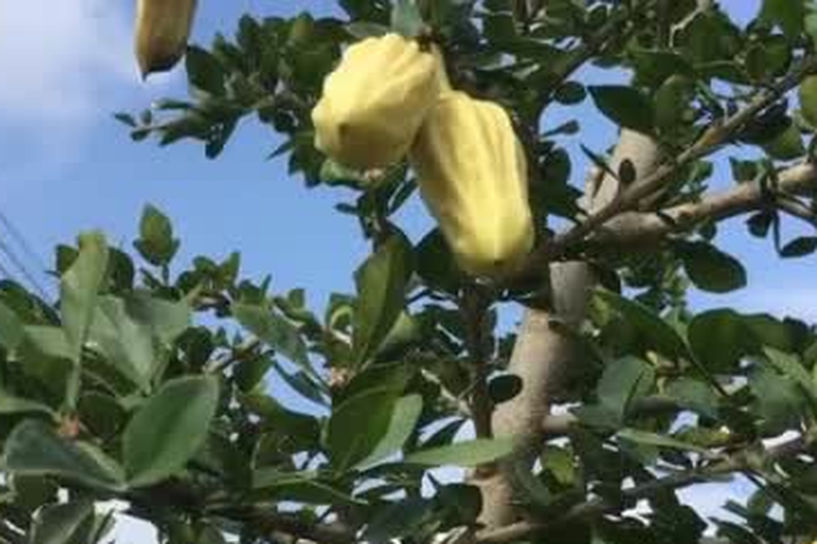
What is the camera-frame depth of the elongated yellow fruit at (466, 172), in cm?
73.0
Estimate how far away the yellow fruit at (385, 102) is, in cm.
72.4
